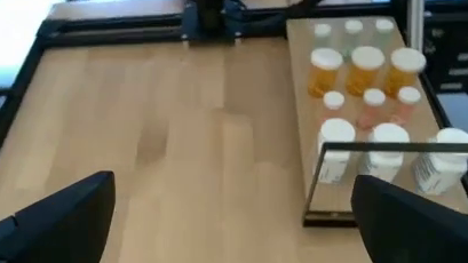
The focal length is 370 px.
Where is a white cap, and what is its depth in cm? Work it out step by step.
Position in the image: (366, 56)
Edges: (351, 57), (383, 57)
Span in pixels = 383 - 351 = 32 px
Real span ≈ 4.6 cm
Distance from the camera = focal length * real span / span in pixels = 370 * 4.6 / 32 = 53.2 cm
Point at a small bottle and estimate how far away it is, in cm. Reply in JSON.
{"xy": [374, 97], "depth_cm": 49.7}
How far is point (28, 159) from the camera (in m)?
0.614
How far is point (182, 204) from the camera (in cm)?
53.9
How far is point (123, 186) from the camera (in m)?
0.566
